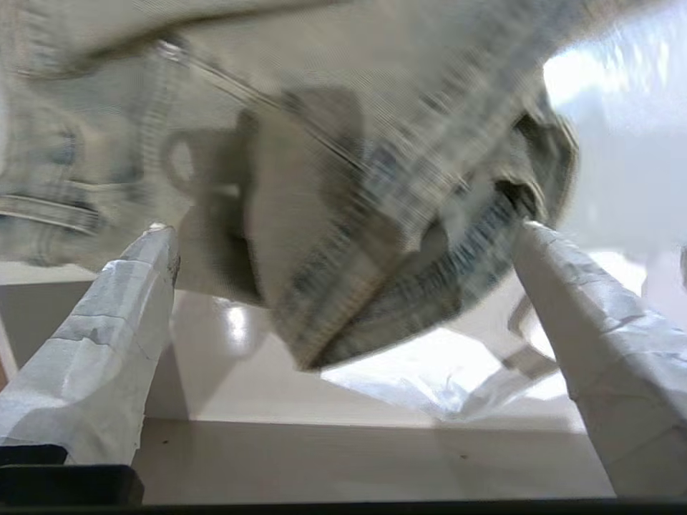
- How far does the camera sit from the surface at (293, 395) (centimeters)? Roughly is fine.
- 55 centimeters
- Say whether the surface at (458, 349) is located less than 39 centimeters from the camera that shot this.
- nope
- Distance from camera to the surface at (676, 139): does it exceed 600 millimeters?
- nope
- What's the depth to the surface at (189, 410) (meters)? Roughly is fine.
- 0.58 meters
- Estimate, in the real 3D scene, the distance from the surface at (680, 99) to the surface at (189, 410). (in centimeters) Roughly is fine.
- 56 centimeters
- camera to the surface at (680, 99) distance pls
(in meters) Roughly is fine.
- 0.25 meters
